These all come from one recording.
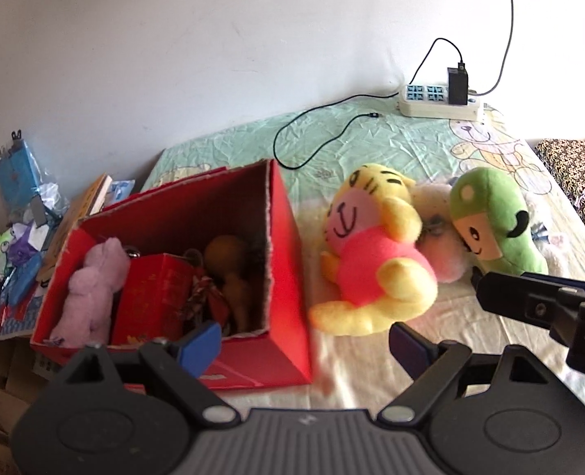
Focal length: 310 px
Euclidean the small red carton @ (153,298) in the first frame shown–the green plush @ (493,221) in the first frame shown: 0.335 metres
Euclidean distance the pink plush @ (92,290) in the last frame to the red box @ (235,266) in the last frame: 0.172 metres
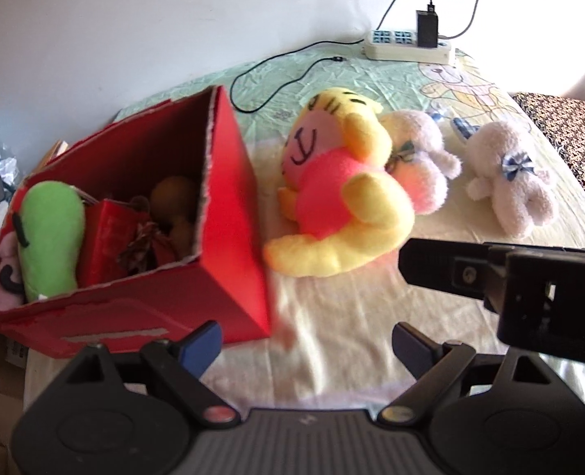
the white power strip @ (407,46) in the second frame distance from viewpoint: 0.435 metres
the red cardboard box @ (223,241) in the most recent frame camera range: 0.181 metres
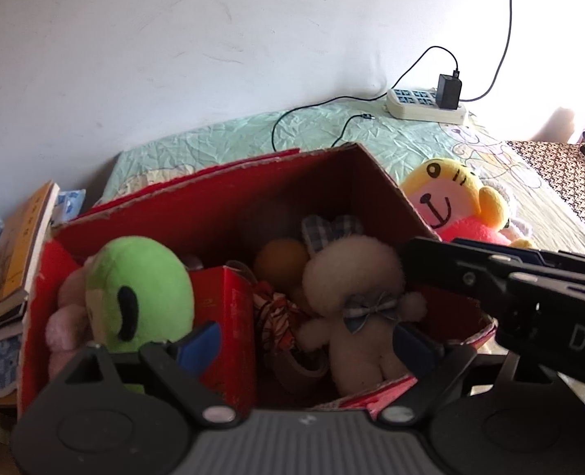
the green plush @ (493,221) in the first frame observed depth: 0.216 metres
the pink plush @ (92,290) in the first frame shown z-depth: 0.282 metres
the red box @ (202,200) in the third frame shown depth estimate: 0.247 metres
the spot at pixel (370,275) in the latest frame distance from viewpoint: 0.204 metres
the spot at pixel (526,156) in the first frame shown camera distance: 0.388 metres
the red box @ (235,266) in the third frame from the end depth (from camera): 0.346 metres
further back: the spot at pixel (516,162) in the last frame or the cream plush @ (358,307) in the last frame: The spot at pixel (516,162) in the last frame
